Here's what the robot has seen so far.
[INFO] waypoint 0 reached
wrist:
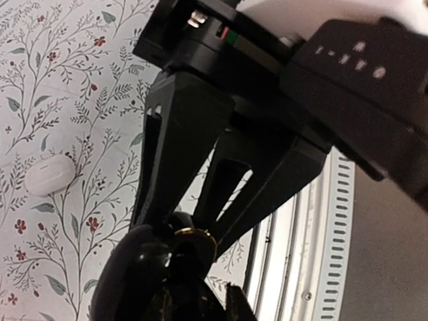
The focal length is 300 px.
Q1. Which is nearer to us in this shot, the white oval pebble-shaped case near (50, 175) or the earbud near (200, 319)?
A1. the earbud

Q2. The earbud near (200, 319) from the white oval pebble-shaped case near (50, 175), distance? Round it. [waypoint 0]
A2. 11 inches

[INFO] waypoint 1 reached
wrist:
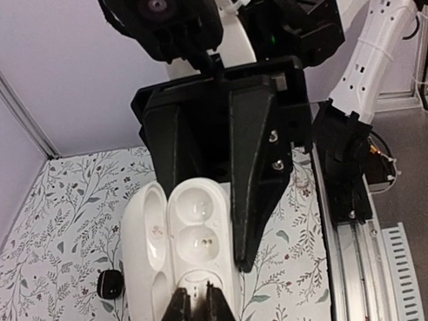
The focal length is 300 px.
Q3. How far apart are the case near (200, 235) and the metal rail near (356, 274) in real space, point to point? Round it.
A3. 15 inches

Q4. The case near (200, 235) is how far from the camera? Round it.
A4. 4 inches

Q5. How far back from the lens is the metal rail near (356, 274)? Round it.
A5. 15 inches

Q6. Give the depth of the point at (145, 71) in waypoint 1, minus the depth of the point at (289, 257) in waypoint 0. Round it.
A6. 11 inches

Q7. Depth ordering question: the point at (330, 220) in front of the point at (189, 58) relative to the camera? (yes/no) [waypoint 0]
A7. no

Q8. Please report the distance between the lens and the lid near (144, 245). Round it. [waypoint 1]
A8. 4 inches

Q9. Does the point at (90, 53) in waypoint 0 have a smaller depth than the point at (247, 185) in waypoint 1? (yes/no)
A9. no

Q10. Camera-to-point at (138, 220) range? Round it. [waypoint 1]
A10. 4 inches

